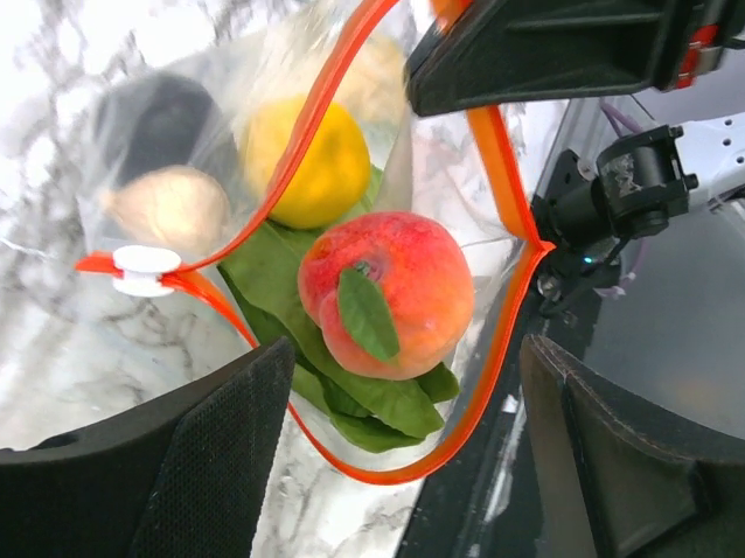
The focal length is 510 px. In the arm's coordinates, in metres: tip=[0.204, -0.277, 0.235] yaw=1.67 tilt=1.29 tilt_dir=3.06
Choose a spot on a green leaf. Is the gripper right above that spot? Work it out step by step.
Green leaf: pixel (366, 315)
Where the gripper would land: (231, 416)
Gap right in the image ~ 0.002 m
Gap up in the image ~ 0.018 m
Image right, in the arm's axes = (cos(yaw), sin(yaw)) = (cos(1.67), sin(1.67)) = (-0.099, 0.995)
Image up, in the arm's axes = (-sin(yaw), cos(yaw)) = (-0.995, -0.099)
Move = gap right * image right + gap up * image up = 0.002 * (-0.099, 0.995) + 0.018 * (-0.995, -0.099) = (-0.018, 0.000) m
New position = tip + move = (0.204, -0.277) + (-0.018, 0.000) = (0.186, -0.277) m
Distance to move = sqrt((-0.018)**2 + 0.000**2) = 0.018 m
Lined up (within 0.02 m)? 0.018 < 0.02, so yes
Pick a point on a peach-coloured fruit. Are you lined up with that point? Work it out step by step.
Peach-coloured fruit: pixel (403, 245)
Where the gripper would land: (231, 416)
Gap right in the image ~ 0.014 m
Gap up in the image ~ 0.047 m
Image right, in the arm's axes = (cos(yaw), sin(yaw)) = (cos(1.67), sin(1.67)) = (-0.099, 0.995)
Image up, in the arm's axes = (-sin(yaw), cos(yaw)) = (-0.995, -0.099)
Move = gap right * image right + gap up * image up = 0.014 * (-0.099, 0.995) + 0.047 * (-0.995, -0.099) = (-0.048, 0.009) m
New position = tip + move = (0.204, -0.277) + (-0.048, 0.009) = (0.156, -0.268) m
Distance to move = sqrt((-0.048)**2 + 0.009**2) = 0.049 m
Lined up (within 0.02 m)? 0.049 >= 0.02, so no
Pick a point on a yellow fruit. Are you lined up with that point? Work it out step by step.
Yellow fruit: pixel (328, 185)
Where the gripper would land: (231, 416)
Gap right in the image ~ 0.007 m
Gap up in the image ~ 0.106 m
Image right, in the arm's axes = (cos(yaw), sin(yaw)) = (cos(1.67), sin(1.67)) = (-0.099, 0.995)
Image up, in the arm's axes = (-sin(yaw), cos(yaw)) = (-0.995, -0.099)
Move = gap right * image right + gap up * image up = 0.007 * (-0.099, 0.995) + 0.106 * (-0.995, -0.099) = (-0.106, -0.004) m
New position = tip + move = (0.204, -0.277) + (-0.106, -0.004) = (0.098, -0.281) m
Distance to move = sqrt((-0.106)**2 + (-0.004)**2) = 0.106 m
Lined up (within 0.02 m)? 0.106 >= 0.02, so no
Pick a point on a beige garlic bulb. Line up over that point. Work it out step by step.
Beige garlic bulb: pixel (169, 208)
Where the gripper would land: (231, 416)
Gap right in the image ~ -0.063 m
Gap up in the image ~ 0.070 m
Image right, in the arm's axes = (cos(yaw), sin(yaw)) = (cos(1.67), sin(1.67)) = (-0.099, 0.995)
Image up, in the arm's axes = (-sin(yaw), cos(yaw)) = (-0.995, -0.099)
Move = gap right * image right + gap up * image up = -0.063 * (-0.099, 0.995) + 0.070 * (-0.995, -0.099) = (-0.063, -0.070) m
New position = tip + move = (0.204, -0.277) + (-0.063, -0.070) = (0.141, -0.347) m
Distance to move = sqrt((-0.063)**2 + (-0.070)**2) = 0.094 m
Lined up to begin with (within 0.02 m)? 0.094 >= 0.02, so no
